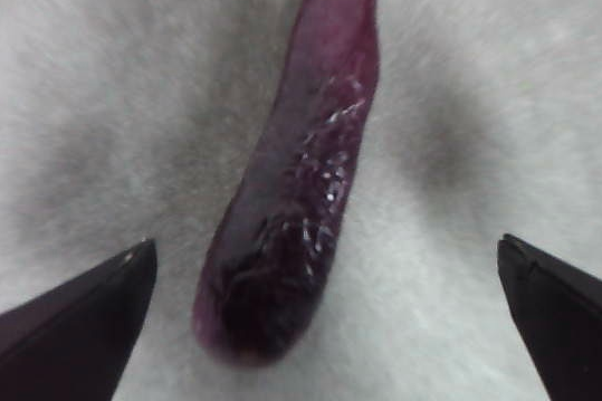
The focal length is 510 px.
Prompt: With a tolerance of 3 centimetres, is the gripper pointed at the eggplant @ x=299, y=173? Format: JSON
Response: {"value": true}

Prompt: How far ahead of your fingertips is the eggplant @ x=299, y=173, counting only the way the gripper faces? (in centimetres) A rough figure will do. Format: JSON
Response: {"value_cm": 4}

